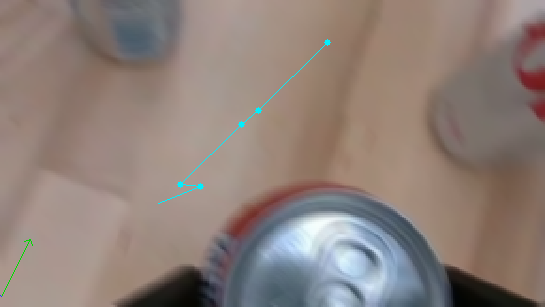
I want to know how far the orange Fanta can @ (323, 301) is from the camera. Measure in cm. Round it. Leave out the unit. 9
